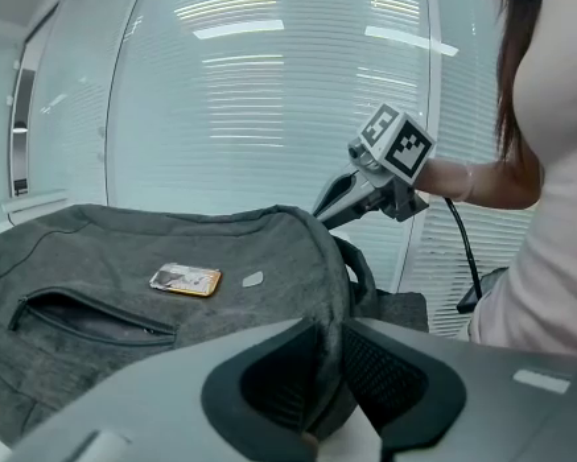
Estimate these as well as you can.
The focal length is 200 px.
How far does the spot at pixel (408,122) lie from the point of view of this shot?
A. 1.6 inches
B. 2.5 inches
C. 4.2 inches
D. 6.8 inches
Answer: D
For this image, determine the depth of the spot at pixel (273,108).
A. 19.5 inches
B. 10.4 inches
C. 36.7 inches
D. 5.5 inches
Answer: A
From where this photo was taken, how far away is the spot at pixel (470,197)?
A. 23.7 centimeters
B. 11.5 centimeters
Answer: A
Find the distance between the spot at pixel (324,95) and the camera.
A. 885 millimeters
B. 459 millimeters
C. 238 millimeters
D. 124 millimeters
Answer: B
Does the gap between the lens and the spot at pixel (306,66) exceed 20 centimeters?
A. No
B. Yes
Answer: B
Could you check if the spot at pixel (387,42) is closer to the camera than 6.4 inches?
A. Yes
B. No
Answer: B
